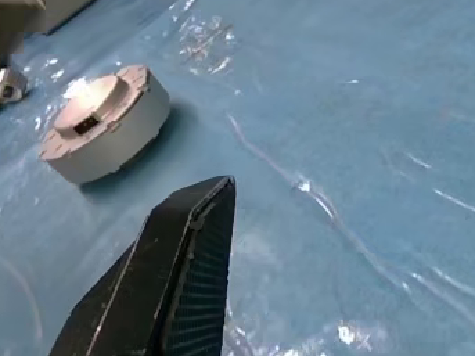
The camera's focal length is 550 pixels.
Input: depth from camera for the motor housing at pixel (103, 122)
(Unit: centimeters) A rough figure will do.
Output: 33 cm from the camera.
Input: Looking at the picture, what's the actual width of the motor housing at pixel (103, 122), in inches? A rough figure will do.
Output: Roughly 3 in.
